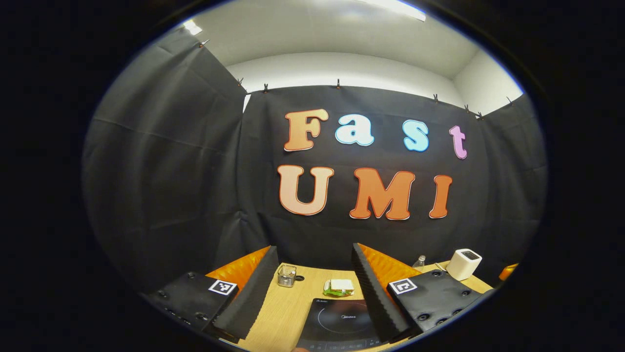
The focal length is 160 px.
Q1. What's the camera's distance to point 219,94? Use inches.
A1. Maybe 24.5 inches.

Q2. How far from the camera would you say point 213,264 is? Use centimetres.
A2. Around 56.8 centimetres.

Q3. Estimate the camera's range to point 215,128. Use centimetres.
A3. Roughly 64.3 centimetres.

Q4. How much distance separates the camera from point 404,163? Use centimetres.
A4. It's 74.7 centimetres away.

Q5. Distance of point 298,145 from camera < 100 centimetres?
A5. yes

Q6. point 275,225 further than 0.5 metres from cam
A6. yes

